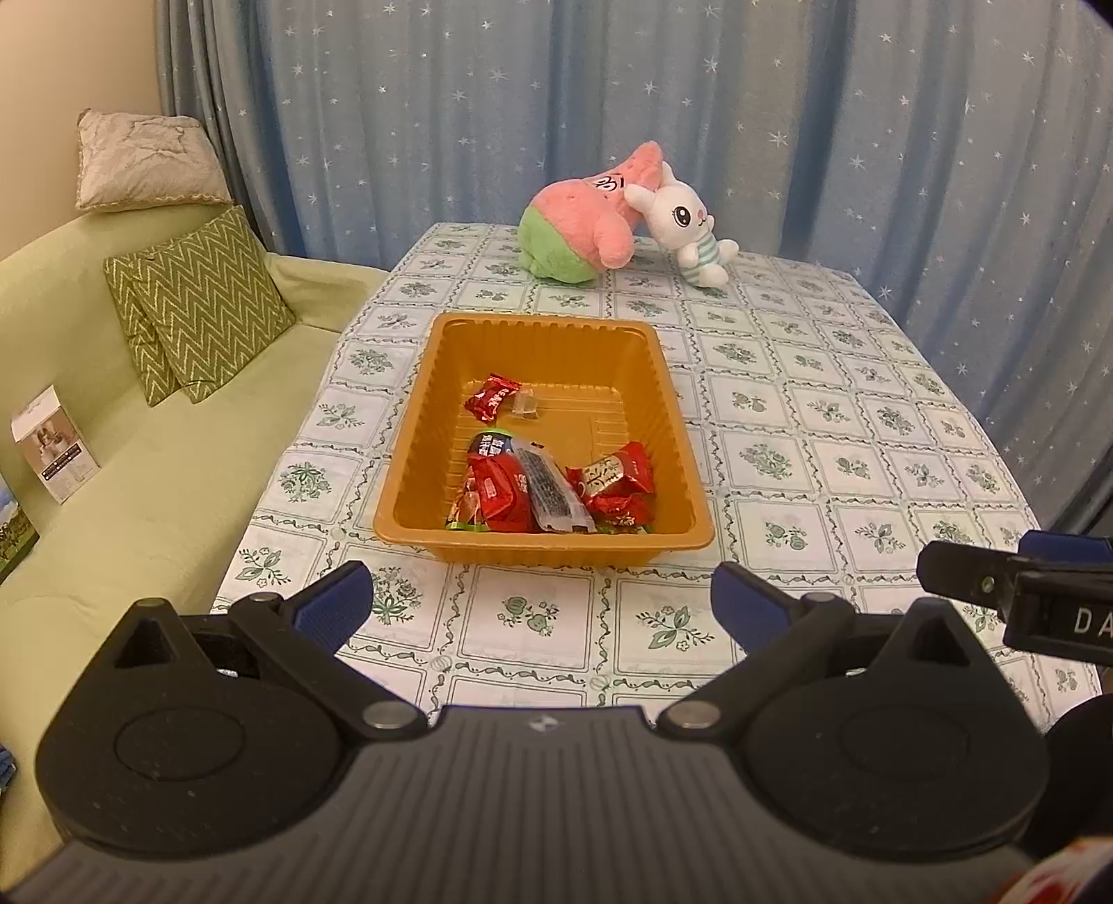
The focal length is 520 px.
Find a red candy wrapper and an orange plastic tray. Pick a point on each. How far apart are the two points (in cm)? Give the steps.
Red candy wrapper: at (485, 403), depth ≈ 47.6 cm
Orange plastic tray: at (600, 381), depth ≈ 52.1 cm
Difference in the image plane ≈ 11.4 cm
Depth difference = 52.1 - 47.6 = 4.5 cm
Total distance = √(difference in the image plane² + depth difference²) = √(11.4² + 4.5²) = 12.3 cm
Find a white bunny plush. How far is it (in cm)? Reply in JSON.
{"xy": [674, 211], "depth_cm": 63.5}
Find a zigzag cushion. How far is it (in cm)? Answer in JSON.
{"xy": [206, 293], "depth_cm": 98.4}
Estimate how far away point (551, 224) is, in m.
0.632
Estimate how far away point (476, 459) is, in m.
0.365
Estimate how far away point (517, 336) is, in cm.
49.9
